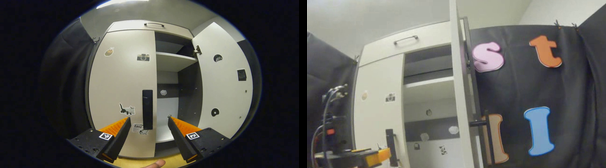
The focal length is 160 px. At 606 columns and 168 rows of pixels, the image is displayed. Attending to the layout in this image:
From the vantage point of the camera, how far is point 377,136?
455 mm

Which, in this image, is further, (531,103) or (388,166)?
(531,103)

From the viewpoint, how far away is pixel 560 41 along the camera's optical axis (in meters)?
0.848

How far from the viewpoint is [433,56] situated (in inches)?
27.03

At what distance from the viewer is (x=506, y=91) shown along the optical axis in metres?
0.823

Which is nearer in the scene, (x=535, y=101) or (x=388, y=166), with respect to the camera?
(x=388, y=166)

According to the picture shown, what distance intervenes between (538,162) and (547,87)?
1.619 ft

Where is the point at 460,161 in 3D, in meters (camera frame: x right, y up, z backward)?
(0.008, -0.428, -0.671)

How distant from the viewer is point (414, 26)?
2.237 feet

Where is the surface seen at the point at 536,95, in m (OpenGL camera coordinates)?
(0.443, -0.060, -0.767)

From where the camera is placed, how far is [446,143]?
0.716 meters

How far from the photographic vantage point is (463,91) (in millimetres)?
239

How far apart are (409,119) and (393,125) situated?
327 mm

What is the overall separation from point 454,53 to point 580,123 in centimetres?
81.8

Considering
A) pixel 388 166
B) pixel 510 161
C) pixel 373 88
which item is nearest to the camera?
pixel 388 166

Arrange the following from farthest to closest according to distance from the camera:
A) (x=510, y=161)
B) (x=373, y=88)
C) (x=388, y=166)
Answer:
(x=510, y=161) → (x=373, y=88) → (x=388, y=166)

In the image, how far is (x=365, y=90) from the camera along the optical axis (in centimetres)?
53.0

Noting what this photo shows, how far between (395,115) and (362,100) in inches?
6.70

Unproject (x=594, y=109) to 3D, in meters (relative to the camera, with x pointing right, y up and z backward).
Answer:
(0.793, -0.122, -0.613)

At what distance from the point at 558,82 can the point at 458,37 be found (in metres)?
0.757

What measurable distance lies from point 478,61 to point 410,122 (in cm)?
57.6

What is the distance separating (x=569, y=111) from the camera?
676 mm
